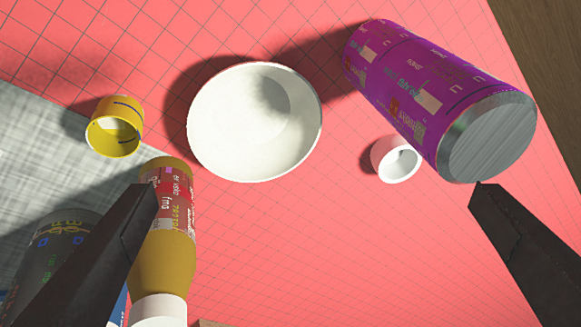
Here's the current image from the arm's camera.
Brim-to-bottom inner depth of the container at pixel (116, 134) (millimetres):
26
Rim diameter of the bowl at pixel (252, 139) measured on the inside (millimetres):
95
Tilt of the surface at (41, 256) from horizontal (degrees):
90
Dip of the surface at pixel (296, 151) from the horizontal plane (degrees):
64
